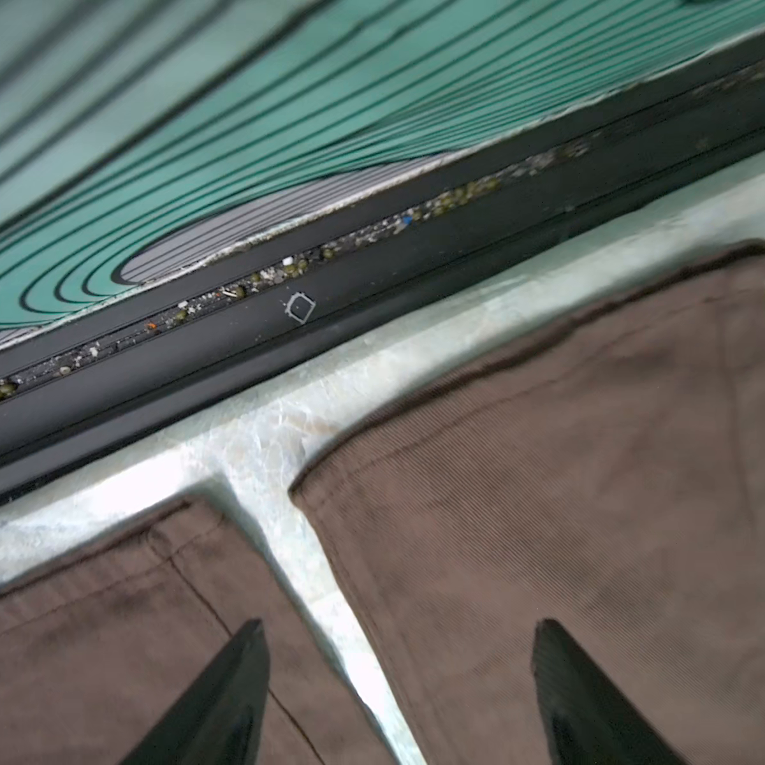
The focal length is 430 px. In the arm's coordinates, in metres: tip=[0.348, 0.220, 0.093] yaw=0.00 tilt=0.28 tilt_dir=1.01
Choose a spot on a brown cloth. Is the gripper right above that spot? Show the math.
Brown cloth: pixel (568, 487)
Spot straight below the gripper: (365, 477)
Error right in the image ≈ 0.093 m
Error up in the image ≈ -0.012 m
Image right, in the arm's axes = (cos(yaw), sin(yaw)) = (cos(0.00), sin(0.00)) = (1.000, 0.000)
Image up, in the arm's axes = (-sin(yaw), cos(yaw)) = (0.000, 1.000)
Move = error right · image right + error up · image up = 0.093 · (1.000, 0.000) + (-0.012) · (0.000, 1.000) = (0.093, -0.012) m
Target = tip + move = (0.348, 0.220) + (0.093, -0.012) = (0.441, 0.208) m
Distance to move = √(0.093² + (-0.012)²) = 0.094 m
Lined up (within 0.02 m)? 0.094 ≥ 0.02, so no
